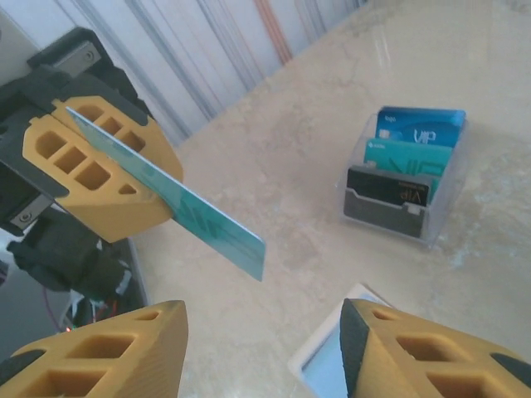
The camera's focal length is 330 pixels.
Operator: To stop the blue card at pixel <227, 236> from being pushed sideways into the black card at pixel <399, 190>, which side of the blue card at pixel <227, 236> should a stopper go on, right or left, as the camera sees it?
Robot: right
Operator: As the camera sees it, on which side, left or right, is the blue card at pixel <227, 236> free to be touched without a sideways swipe also catching the black card at pixel <399, 190>?
Robot: left
